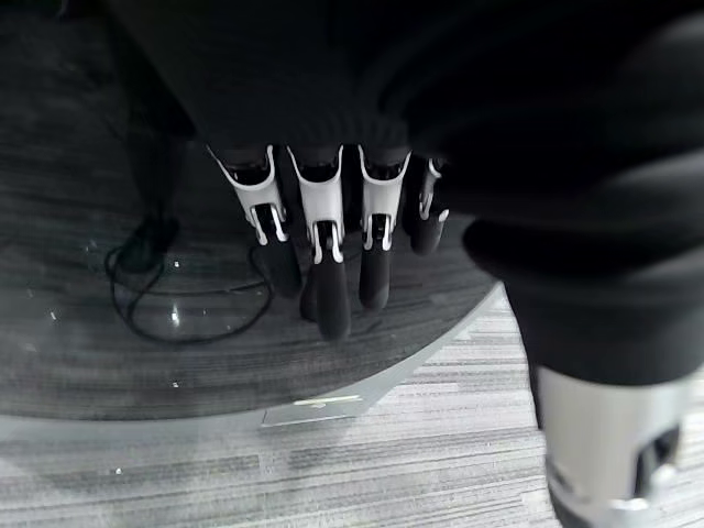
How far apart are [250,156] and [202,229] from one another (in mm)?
63

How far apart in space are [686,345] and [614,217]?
0.02 m

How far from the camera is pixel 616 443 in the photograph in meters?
0.07

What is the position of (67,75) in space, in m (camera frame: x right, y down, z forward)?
(-0.093, -0.067, 0.107)

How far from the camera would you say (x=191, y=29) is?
0.179 feet

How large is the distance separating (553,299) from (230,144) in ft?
0.26

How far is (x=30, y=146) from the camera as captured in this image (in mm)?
114

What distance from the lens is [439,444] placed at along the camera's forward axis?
2.147 ft

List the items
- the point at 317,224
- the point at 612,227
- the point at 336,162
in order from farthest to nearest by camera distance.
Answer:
the point at 317,224 > the point at 336,162 > the point at 612,227

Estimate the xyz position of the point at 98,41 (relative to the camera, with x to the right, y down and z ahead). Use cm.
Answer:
(-7.9, -7.4, 10.2)

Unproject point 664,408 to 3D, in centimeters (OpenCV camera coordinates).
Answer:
(5.5, 2.2, 6.2)

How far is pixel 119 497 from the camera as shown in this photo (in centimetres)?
46.2

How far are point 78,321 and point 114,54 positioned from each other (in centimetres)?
16.1

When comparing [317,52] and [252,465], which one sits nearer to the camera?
[317,52]

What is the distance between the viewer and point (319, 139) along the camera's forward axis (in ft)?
0.25

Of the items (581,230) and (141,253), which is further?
(141,253)

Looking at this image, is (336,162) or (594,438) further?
(336,162)

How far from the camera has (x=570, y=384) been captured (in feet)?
0.23

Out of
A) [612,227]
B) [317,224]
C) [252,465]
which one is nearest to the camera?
[612,227]

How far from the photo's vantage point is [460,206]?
0.07 metres

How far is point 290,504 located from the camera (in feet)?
1.70

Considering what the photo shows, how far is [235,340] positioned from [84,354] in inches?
3.45

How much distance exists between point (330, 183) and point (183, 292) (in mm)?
94
